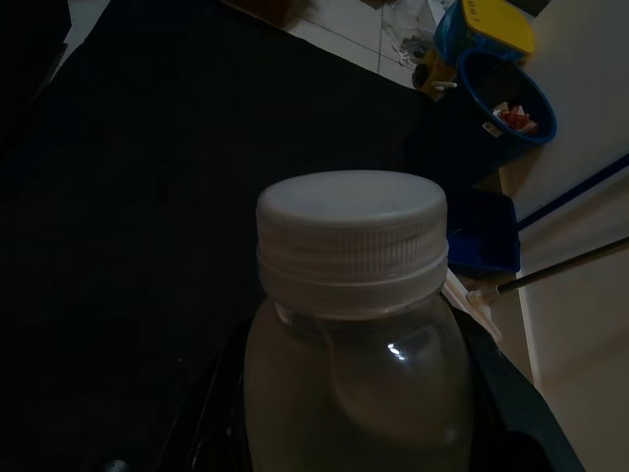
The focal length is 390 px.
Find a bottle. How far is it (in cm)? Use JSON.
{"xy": [357, 369], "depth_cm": 6.3}
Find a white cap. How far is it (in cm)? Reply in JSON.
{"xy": [352, 248], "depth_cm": 6.0}
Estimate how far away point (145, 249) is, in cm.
39.9
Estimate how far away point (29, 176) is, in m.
0.386
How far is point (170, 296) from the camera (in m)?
0.387
